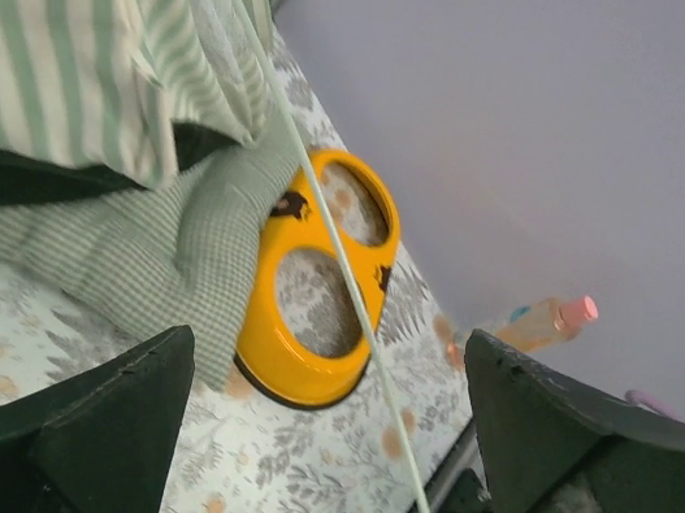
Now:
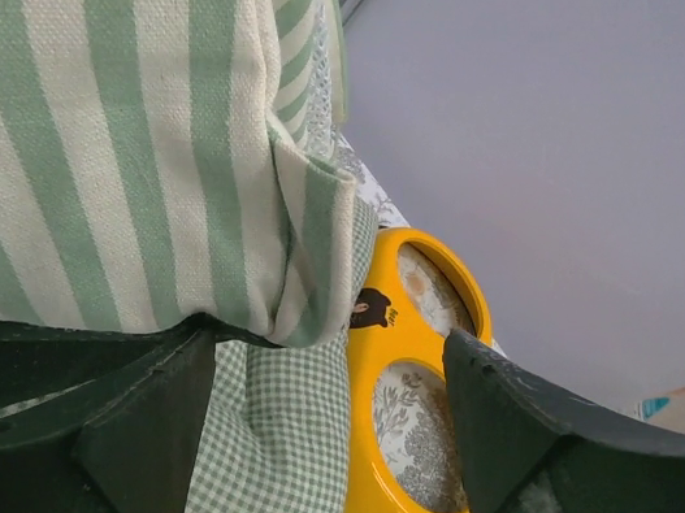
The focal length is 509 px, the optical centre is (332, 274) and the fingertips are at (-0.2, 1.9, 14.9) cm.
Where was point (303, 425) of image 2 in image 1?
[213, 269]
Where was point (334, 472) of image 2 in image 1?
[233, 303]
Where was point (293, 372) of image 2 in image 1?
[211, 232]
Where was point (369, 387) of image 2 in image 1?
[277, 259]
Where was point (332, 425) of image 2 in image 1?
[236, 273]
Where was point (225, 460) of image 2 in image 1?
[151, 278]
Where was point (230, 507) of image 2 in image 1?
[151, 307]
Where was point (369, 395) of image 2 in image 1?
[276, 265]
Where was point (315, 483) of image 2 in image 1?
[216, 306]
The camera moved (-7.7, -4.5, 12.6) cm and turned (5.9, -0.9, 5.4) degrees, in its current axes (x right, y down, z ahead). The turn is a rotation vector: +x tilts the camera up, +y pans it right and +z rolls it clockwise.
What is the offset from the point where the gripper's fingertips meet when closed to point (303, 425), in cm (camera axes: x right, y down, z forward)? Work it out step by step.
Match in image 1: (213, 269)
Lens distortion: small
Without the rotation = (213, 269) rotated by (-5.9, 0.9, -5.4) degrees = (223, 332)
Disparity in y = 332 - 425 = -93 px
Pixels from centre = 332 - 274 = 58 px
Depth = (focal length * move down - pixels from centre * move ahead) / disparity = (509 * (-4.5) - 58 * 12.6) / (-93) = (-2290.5 - 730.8) / (-93) = -3021.3 / (-93) = 32.5 cm
Right of the camera = (x - centre x) * depth / focal length = (303 - 332) * 32.5 / 509 = -1.9 cm
Down from the camera = (y - centre y) * depth / focal length = (425 - 274) * 32.5 / 509 = 9.6 cm
From the fingertips = (right, down, depth) - fingertips = (-1.9, 9.6, 32.5) - (-0.2, 1.9, 14.9) = (-1.7, 7.7, 17.6) cm
Would the fingertips close on that exact spot? no
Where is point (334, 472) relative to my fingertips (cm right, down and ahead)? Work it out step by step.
Match in image 1: (233, 303)
Lens distortion: small
Without the rotation = (233, 303) rotated by (-5.9, 0.9, -5.4) degrees = (246, 365)
Disparity in y = 365 - 472 = -107 px
Pixels from centre = 365 - 274 = 91 px
Depth = (focal length * move down - pixels from centre * move ahead) / disparity = (509 * (-4.5) - 91 * 12.6) / (-107) = (-2290.5 - 1146.6) / (-107) = -3437.1 / (-107) = 32.1 cm
Right of the camera = (x - centre x) * depth / focal length = (334 - 332) * 32.1 / 509 = 0.1 cm
Down from the camera = (y - centre y) * depth / focal length = (472 - 274) * 32.1 / 509 = 12.5 cm
From the fingertips = (right, down, depth) - fingertips = (0.1, 12.5, 32.1) - (-0.2, 1.9, 14.9) = (0.3, 10.6, 17.2) cm
Would the fingertips close on that exact spot? no
